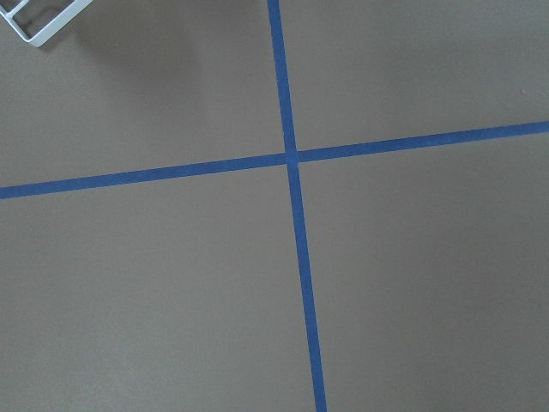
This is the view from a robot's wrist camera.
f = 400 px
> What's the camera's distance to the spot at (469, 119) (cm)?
~34.5 cm
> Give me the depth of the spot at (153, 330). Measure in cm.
~35.9 cm
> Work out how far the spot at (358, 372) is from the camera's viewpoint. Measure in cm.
~36.3 cm
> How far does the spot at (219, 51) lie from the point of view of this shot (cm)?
~33.9 cm
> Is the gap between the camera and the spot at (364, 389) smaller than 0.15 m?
no
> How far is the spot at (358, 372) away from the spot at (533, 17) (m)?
~0.345 m
